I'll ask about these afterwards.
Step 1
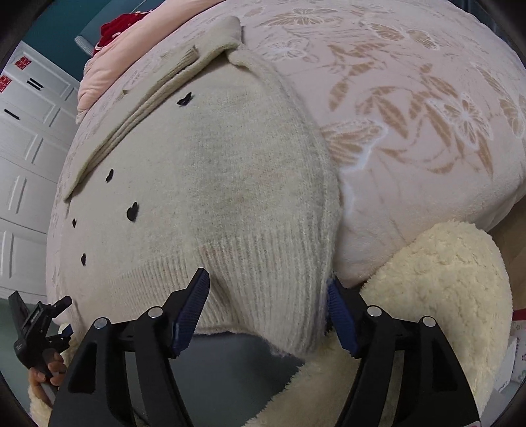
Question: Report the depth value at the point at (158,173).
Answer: Approx. 17.6 cm.

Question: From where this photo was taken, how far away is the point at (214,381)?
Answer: Approx. 14.7 cm.

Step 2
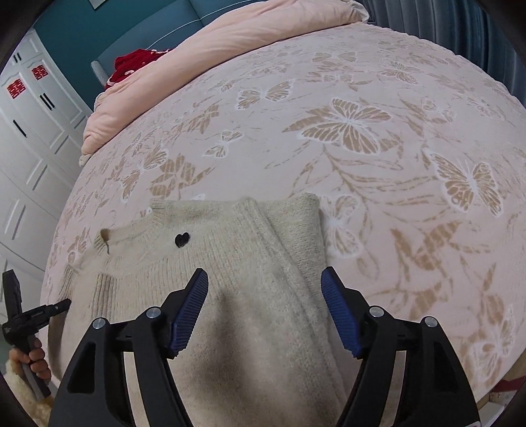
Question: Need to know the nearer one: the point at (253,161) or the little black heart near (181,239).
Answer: The little black heart near (181,239).

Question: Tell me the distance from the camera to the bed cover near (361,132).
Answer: Approx. 21.2 cm.

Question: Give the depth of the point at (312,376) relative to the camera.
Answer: Approx. 9.0 cm.

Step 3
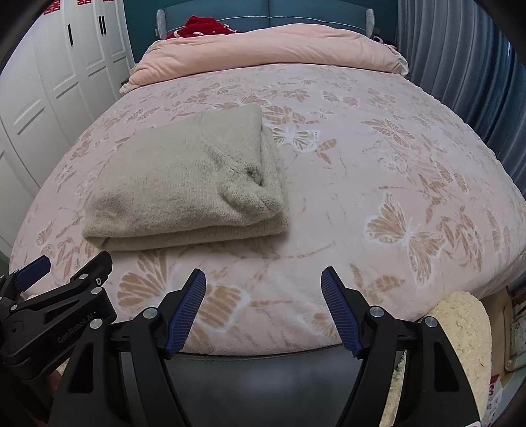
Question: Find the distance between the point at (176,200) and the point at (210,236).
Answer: Approx. 5.1 cm.

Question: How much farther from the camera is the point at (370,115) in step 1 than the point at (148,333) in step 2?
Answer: 5.8 cm.

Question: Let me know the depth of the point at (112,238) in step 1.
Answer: Approx. 19.0 cm.

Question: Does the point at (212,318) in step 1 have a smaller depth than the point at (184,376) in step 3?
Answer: Yes.

